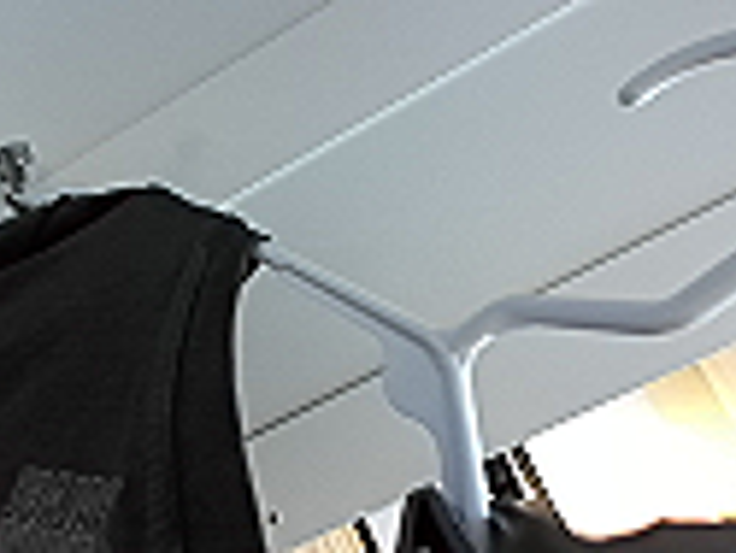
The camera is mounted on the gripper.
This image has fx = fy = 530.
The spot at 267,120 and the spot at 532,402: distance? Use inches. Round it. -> 12 inches
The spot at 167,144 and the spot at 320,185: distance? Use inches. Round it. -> 5 inches
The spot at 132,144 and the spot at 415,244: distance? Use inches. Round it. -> 10 inches
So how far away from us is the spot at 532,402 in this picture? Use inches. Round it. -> 16 inches
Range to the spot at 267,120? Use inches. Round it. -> 17 inches
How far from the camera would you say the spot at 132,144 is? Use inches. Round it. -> 17 inches
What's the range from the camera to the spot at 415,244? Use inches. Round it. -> 16 inches
